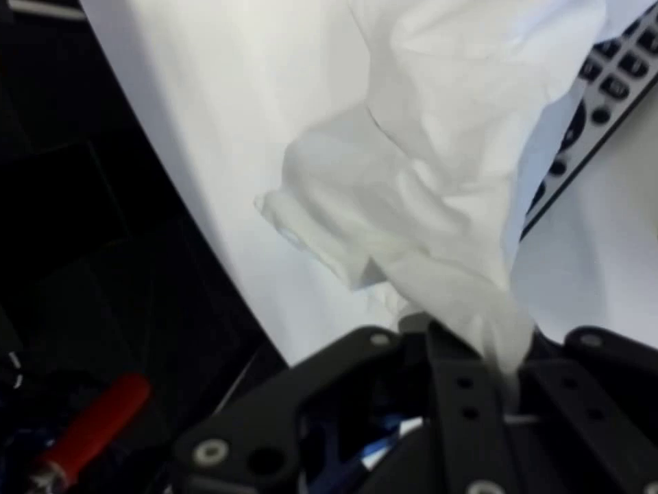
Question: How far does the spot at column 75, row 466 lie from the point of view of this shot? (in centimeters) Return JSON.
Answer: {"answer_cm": 26.5}

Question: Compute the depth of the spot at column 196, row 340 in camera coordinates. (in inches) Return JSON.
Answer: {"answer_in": 46.3}

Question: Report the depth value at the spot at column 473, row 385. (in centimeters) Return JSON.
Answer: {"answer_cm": 9.5}

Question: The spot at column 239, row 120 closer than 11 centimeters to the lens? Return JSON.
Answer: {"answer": false}

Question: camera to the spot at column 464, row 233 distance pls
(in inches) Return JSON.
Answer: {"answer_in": 5.2}

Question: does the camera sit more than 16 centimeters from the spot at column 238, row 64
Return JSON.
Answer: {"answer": true}

